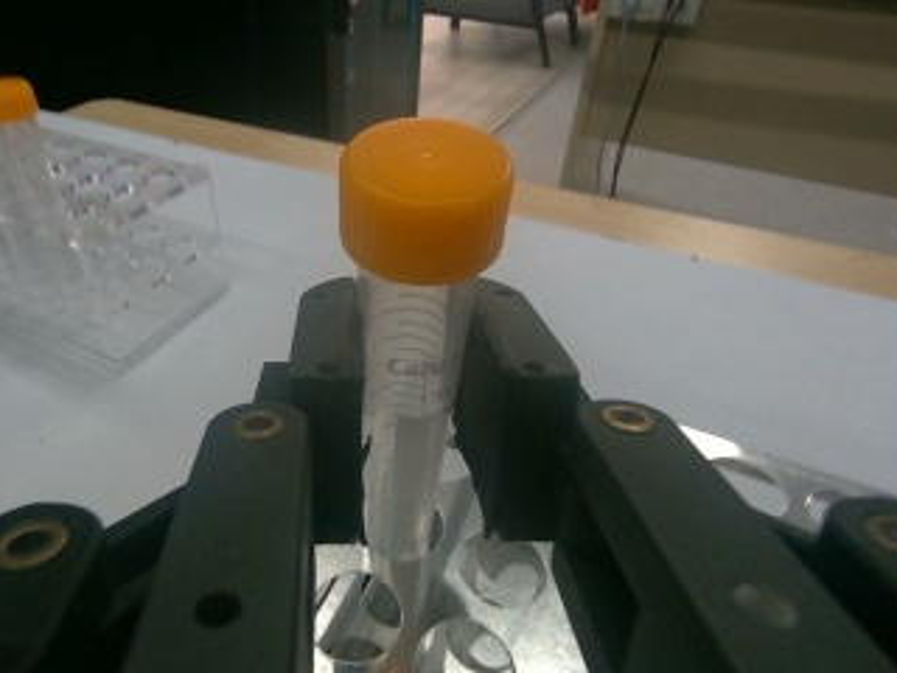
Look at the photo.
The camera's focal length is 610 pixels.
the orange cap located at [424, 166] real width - 1.8 centimeters
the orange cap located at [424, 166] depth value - 6.4 centimeters
